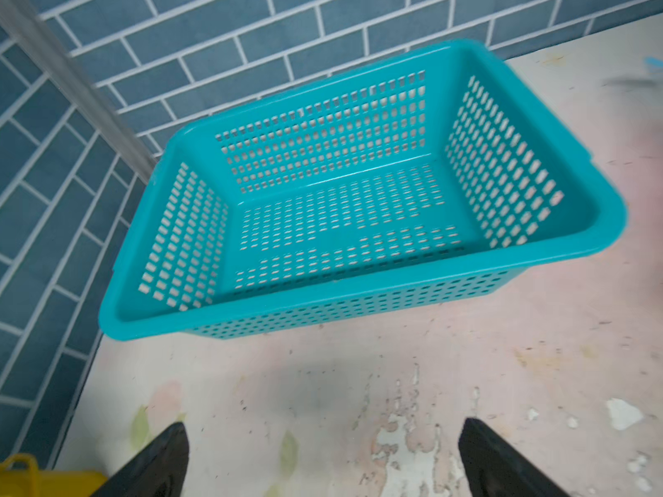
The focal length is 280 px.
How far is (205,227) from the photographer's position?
1.105 ft

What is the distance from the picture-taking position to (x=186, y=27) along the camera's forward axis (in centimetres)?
41.4

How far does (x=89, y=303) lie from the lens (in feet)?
1.300

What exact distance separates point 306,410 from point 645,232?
33.4 cm

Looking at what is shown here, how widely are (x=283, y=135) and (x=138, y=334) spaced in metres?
0.262

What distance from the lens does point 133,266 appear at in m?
0.239

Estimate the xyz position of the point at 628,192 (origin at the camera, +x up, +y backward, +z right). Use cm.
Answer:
(4.9, -28.4, 28.7)

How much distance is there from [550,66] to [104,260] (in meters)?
0.723

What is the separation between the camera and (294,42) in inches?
17.41

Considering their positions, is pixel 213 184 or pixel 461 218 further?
pixel 213 184

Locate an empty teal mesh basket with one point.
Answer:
(366, 276)

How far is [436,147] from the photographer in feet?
1.202

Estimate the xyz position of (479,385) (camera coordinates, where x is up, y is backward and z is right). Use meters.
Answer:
(-0.101, -0.215, 0.116)

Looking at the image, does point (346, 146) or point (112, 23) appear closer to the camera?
point (346, 146)

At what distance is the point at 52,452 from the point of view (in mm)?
299

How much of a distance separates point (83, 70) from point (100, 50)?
47mm

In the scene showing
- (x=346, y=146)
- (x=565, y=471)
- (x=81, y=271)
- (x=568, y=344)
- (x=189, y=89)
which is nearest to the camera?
(x=565, y=471)

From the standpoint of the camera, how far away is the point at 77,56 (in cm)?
42.2
